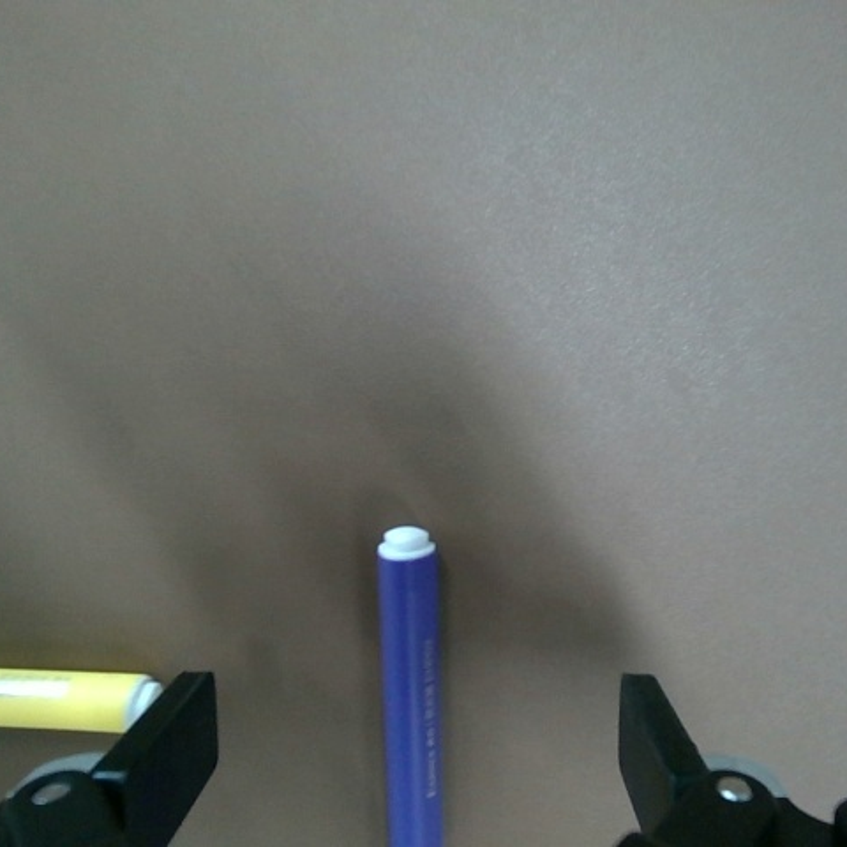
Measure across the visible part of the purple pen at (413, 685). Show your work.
Physical size ≈ 1.5 cm
Opposite edges: (384, 687), (440, 685)
Size in pixels = √((440 - 384)² + (687 - 685)²) = 56 px
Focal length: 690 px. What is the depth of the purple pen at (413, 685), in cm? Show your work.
Distance from the camera = focal length · physical size / size in pixels = 690 · 1.5 / 56 = 18.5 cm
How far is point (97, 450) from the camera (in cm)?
18.9
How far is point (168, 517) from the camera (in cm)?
19.0
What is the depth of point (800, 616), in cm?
18.3
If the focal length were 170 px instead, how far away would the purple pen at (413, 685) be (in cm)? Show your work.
Distance from the camera = focal length · physical size / size in pixels = 170 · 1.5 / 56 = 4.6 cm
